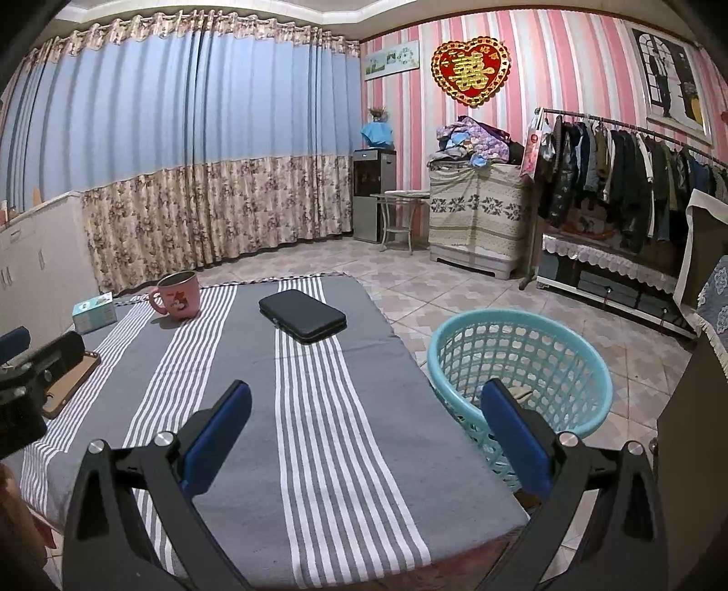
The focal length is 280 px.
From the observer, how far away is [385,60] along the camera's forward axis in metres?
2.365

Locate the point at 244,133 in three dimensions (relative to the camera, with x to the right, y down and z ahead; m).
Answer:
(-1.119, -1.534, 2.103)

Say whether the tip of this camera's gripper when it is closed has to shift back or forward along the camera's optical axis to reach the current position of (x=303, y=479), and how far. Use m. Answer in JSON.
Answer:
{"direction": "forward", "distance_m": 0.054}

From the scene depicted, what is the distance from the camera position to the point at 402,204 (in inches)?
105.62

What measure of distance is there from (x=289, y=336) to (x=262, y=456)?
206 mm

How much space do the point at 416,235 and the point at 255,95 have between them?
2.167 meters

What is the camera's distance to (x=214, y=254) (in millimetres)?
2319

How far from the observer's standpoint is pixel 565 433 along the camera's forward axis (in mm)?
61

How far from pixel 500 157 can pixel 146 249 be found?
9.532 feet

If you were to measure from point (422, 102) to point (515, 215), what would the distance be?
1.608 metres

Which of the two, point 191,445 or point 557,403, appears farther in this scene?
point 557,403

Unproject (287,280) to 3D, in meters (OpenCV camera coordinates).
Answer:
(-0.163, -0.038, 0.573)

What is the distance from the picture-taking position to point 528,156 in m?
1.482

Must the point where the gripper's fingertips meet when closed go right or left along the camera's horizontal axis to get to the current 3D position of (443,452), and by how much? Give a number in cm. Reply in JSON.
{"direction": "right", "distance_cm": 6.6}

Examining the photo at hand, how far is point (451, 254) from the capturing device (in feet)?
7.264

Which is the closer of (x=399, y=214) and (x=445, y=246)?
(x=445, y=246)

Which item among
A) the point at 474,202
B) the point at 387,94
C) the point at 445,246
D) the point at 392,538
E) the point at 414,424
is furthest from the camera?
the point at 387,94

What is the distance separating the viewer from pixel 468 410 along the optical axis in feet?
0.751

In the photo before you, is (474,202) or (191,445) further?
(474,202)

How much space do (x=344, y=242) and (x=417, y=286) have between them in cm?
140.3

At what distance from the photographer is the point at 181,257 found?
2080 mm

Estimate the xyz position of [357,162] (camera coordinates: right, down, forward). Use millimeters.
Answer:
(-79, -1494, 2829)

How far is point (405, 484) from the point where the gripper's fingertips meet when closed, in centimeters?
12.0

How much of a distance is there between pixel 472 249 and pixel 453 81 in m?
1.724

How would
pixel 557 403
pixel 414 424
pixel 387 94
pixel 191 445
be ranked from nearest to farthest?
pixel 191 445 → pixel 414 424 → pixel 557 403 → pixel 387 94

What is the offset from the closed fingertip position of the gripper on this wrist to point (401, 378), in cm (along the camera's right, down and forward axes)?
(4.1, 5.3, 17.7)

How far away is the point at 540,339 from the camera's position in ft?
1.241
